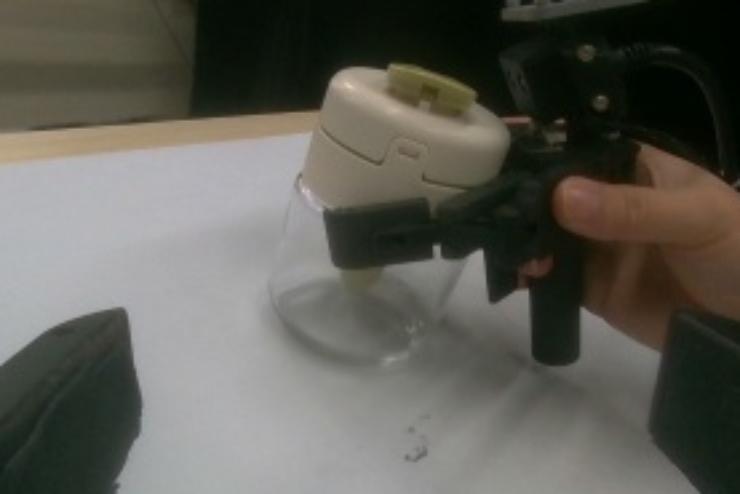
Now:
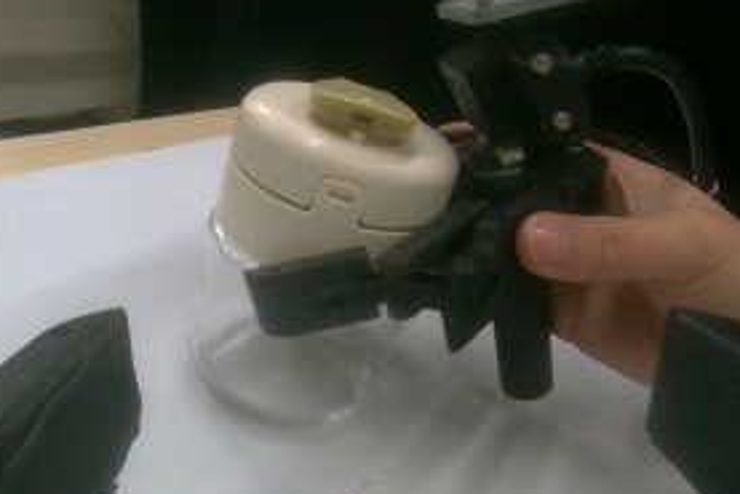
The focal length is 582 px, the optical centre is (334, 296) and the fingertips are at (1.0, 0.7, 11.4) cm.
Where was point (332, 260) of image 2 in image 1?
[398, 205]
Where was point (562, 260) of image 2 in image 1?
[591, 217]
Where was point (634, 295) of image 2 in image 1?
[658, 269]
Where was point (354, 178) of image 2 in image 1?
[421, 139]
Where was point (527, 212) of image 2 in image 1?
[564, 175]
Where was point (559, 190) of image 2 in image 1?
[595, 165]
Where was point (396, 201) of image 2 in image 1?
[455, 161]
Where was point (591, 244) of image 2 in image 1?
[617, 206]
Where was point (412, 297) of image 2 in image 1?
[463, 240]
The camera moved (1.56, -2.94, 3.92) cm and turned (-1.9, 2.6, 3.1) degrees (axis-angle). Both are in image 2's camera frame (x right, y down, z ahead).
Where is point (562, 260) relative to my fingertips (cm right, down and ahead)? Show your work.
Match in image 1: (591, 217)
Lens distortion: small
Without the rotation = (591, 217) rotated by (1.9, -2.6, -3.1) degrees = (556, 186)
Disparity in y = 186 − 260 = -74 px
Pixels from centre = 186 − 296 = -110 px
Depth = (focal length × move down − pixels from centre × move ahead) ÷ disparity = (582 × (-2.94) − (-110) × 3.92) ÷ (-74) = (-1711.08 − (-431.2)) ÷ (-74) = -1279.88 ÷ (-74) = 17.3 cm
Right of the camera = (x − centre x) × depth ÷ focal length = (562 − 334) × 17.3 ÷ 582 = 6.8 cm
Down from the camera = (y − centre y) × depth ÷ focal length = (260 − 296) × 17.3 ÷ 582 = -1.1 cm
Offset = (right, down, depth) − fingertips = (6.8, -1.1, 17.3) − (1.0, 0.7, 11.4) = (5.8, -1.8, 5.9) cm
Between the fingers? no
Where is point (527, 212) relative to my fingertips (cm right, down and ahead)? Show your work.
Match in image 1: (564, 175)
Lens distortion: small
Without the rotation = (564, 175) rotated by (1.9, -2.6, -3.1) degrees = (528, 145)
Disparity in y = 145 − 212 = -67 px
Pixels from centre = 145 − 296 = -151 px
Depth = (focal length × move down − pixels from centre × move ahead) ÷ disparity = (582 × (-2.94) − (-151) × 3.92) ÷ (-67) = (-1711.08 − (-591.92)) ÷ (-67) = -1119.16 ÷ (-67) = 16.7 cm
Right of the camera = (x − centre x) × depth ÷ focal length = (527 − 334) × 16.7 ÷ 582 = 5.5 cm
Down from the camera = (y − centre y) × depth ÷ focal length = (212 − 296) × 16.7 ÷ 582 = -2.4 cm
Offset = (right, down, depth) − fingertips = (5.5, -2.4, 16.7) − (1.0, 0.7, 11.4) = (4.5, -3.1, 5.3) cm
Between the fingers? no
